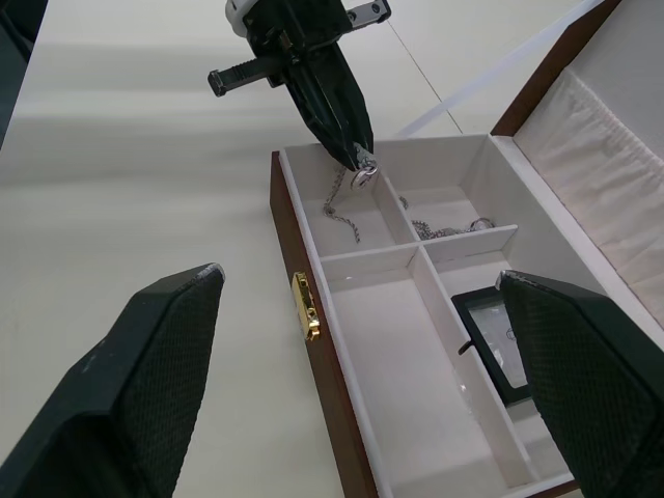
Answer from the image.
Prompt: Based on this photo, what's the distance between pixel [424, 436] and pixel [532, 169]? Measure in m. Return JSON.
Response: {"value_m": 0.21}

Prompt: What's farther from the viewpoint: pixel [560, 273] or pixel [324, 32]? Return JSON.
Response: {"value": "pixel [560, 273]"}

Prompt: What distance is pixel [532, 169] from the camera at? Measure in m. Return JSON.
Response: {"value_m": 0.31}

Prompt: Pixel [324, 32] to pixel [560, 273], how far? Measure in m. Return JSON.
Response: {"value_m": 0.21}

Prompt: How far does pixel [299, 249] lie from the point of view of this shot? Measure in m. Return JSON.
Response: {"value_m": 0.24}

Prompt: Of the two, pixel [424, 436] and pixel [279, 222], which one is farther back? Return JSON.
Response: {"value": "pixel [279, 222]"}

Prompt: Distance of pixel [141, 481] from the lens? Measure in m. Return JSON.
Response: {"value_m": 0.06}

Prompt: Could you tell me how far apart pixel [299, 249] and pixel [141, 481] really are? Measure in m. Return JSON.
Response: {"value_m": 0.18}

